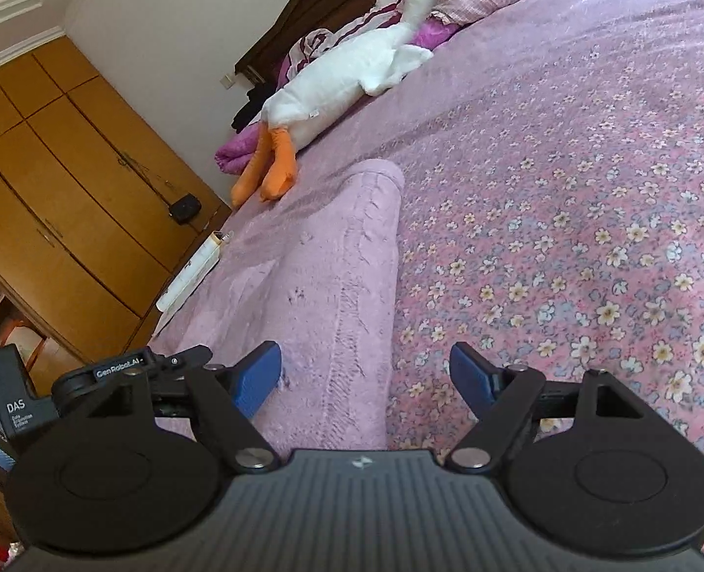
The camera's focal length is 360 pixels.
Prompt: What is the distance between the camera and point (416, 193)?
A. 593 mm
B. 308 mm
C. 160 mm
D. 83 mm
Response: B. 308 mm

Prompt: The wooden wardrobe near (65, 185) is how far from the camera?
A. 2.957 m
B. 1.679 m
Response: B. 1.679 m

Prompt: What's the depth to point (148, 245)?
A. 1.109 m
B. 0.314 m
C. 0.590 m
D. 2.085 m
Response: D. 2.085 m

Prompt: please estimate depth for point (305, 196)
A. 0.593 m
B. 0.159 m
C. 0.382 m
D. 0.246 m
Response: A. 0.593 m

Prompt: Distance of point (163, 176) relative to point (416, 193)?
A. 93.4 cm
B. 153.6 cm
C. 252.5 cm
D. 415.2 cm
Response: C. 252.5 cm

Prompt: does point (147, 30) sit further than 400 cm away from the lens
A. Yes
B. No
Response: B. No

